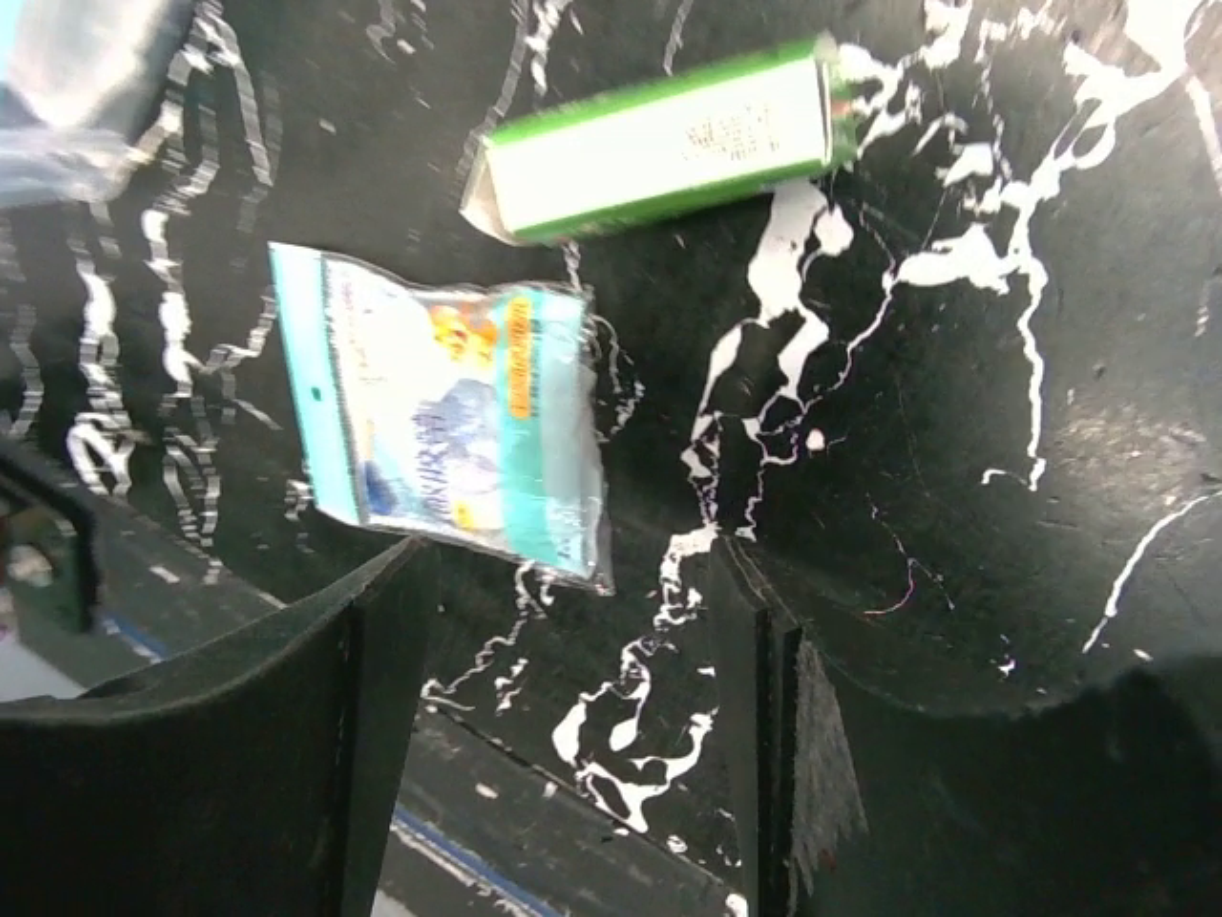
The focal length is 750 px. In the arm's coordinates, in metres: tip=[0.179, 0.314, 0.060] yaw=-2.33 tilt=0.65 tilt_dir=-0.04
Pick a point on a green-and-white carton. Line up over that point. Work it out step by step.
Green-and-white carton: pixel (711, 134)
Going straight down, the gripper lands at: (647, 478)
Error right in the image ≈ 0.023 m
Error up in the image ≈ 0.077 m
Image right, in the arm's axes = (cos(yaw), sin(yaw)) = (cos(-2.33), sin(-2.33)) = (-0.688, -0.725)
Image up, in the arm's axes = (-sin(yaw), cos(yaw)) = (0.725, -0.688)
Move = error right × image right + error up × image up = 0.023 × (-0.688, -0.725) + 0.077 × (0.725, -0.688) = (0.040, -0.070) m
New position = tip + move = (0.179, 0.314) + (0.040, -0.070) = (0.219, 0.244) m
Distance to move = √(0.040² + (-0.070)²) = 0.081 m
Already lined up (within 0.02 m)? 0.081 ≥ 0.02, so no
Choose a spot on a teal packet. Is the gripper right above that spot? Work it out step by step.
Teal packet: pixel (443, 400)
Going straight down, the gripper lands at: (647, 478)
Error right in the image ≈ -0.046 m
Error up in the image ≈ 0.018 m
Image right, in the arm's axes = (cos(yaw), sin(yaw)) = (cos(-2.33), sin(-2.33)) = (-0.688, -0.725)
Image up, in the arm's axes = (-sin(yaw), cos(yaw)) = (0.725, -0.688)
Move = error right × image right + error up × image up = -0.046 × (-0.688, -0.725) + 0.018 × (0.725, -0.688) = (0.045, 0.021) m
New position = tip + move = (0.179, 0.314) + (0.045, 0.021) = (0.224, 0.335) m
Distance to move = √(0.045² + 0.021²) = 0.050 m
Lined up (within 0.02 m)? 0.050 ≥ 0.02, so no
